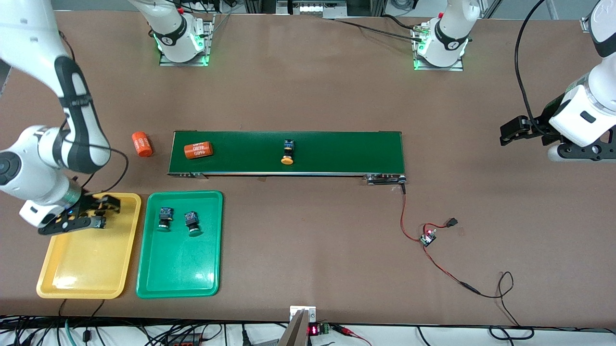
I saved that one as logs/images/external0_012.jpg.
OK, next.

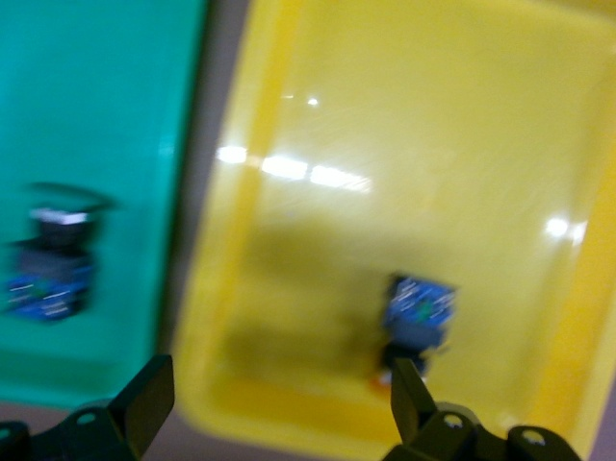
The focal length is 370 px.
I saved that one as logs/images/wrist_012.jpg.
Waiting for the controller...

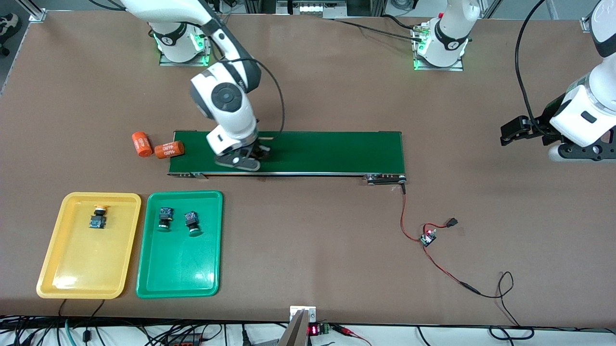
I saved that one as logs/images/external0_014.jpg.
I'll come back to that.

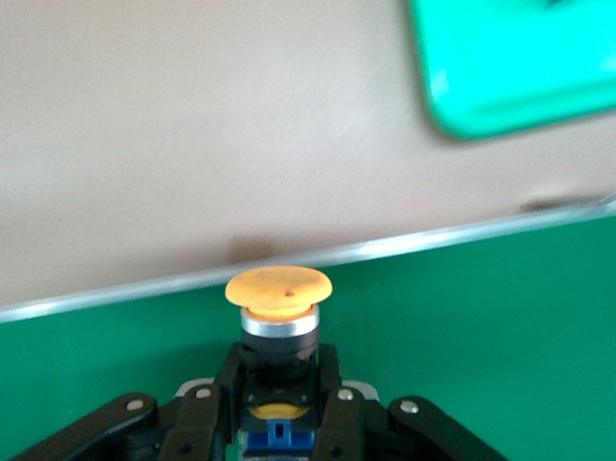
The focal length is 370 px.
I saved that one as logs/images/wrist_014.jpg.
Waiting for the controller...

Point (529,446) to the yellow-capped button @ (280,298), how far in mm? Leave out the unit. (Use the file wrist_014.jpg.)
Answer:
167
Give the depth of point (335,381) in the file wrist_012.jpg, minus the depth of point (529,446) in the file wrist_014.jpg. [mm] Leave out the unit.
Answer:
59
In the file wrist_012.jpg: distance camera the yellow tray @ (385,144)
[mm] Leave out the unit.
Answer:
240
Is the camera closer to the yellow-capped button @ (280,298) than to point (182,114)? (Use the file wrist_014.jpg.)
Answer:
Yep.
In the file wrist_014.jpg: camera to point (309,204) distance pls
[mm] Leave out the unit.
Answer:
247
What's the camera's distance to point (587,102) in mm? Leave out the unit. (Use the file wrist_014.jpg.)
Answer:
226
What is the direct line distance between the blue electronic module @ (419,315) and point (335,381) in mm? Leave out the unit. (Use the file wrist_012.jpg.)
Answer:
75
